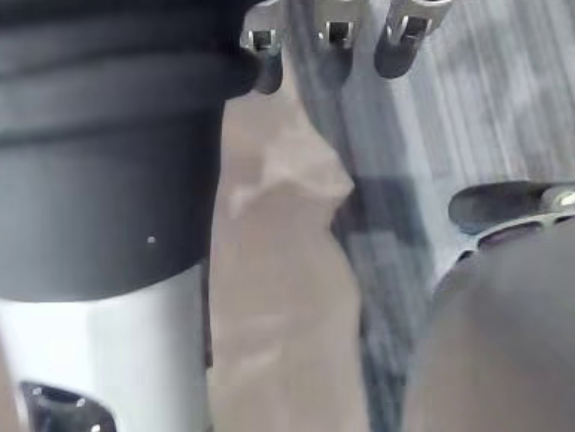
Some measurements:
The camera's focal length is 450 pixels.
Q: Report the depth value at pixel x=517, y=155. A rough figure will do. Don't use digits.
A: Fifty-five centimetres.
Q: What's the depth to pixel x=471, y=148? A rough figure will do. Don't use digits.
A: Fifty-six centimetres.
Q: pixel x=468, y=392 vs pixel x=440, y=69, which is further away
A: Pixel x=440, y=69.
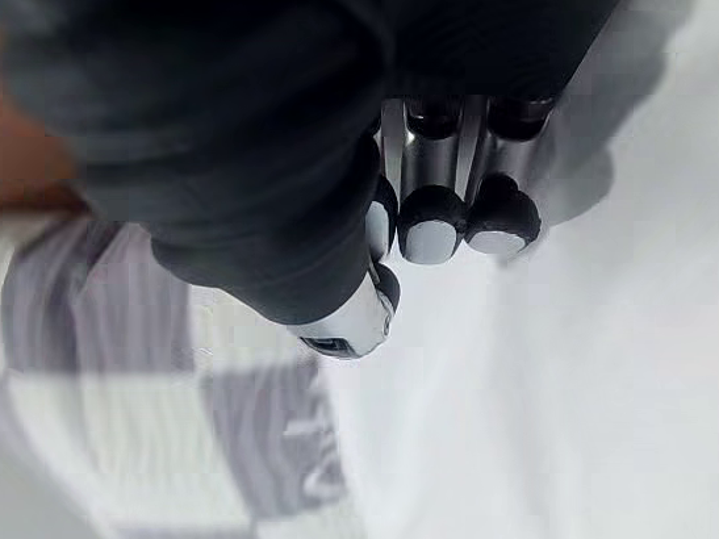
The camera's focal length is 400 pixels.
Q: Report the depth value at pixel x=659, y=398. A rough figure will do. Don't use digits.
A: Eleven centimetres.
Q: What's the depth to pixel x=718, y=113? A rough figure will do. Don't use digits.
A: Nine centimetres.
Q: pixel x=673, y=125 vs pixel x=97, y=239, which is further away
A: Pixel x=97, y=239.
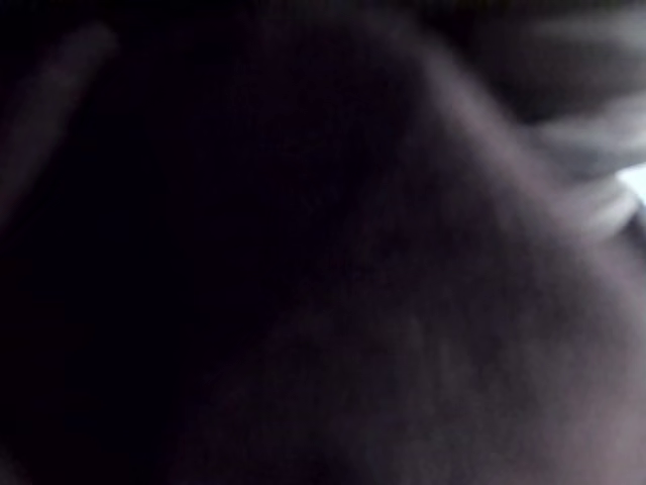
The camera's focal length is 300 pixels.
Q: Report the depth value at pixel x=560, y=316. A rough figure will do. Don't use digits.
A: Four centimetres.
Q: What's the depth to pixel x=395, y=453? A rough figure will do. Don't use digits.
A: Three centimetres.
